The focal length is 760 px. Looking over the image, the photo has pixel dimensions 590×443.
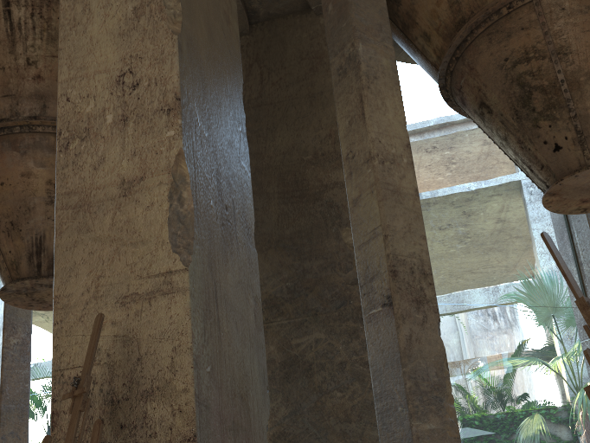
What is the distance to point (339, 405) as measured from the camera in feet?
20.9

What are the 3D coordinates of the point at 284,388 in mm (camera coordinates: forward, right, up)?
(6487, -92, -1439)

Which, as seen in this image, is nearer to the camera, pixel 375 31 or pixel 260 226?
pixel 375 31

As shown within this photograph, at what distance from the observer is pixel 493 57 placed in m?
5.94

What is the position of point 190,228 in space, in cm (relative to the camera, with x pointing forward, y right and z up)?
(324, -45, -3)

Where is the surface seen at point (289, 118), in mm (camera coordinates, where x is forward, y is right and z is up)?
(7462, -61, 982)

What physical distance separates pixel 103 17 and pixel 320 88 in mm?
3964

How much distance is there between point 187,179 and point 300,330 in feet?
11.4

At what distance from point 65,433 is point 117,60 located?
1.74m

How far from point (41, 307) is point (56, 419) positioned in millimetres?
4345

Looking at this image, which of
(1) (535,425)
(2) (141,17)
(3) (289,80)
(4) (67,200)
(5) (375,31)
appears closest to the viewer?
(4) (67,200)

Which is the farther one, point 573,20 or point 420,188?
point 420,188

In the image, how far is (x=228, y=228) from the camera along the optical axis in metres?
3.77

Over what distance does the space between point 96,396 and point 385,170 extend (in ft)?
7.87

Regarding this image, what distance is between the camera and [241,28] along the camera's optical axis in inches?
312

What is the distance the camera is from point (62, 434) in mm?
2911

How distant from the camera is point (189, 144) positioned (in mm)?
3409

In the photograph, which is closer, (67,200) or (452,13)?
(67,200)

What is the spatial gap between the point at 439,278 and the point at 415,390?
44388 mm

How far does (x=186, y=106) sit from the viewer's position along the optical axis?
3486 millimetres

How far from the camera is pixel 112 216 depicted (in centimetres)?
326

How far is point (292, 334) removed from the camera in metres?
6.57

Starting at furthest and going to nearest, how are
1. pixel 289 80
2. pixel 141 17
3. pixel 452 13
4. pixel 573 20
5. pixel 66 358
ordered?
pixel 289 80, pixel 452 13, pixel 573 20, pixel 141 17, pixel 66 358
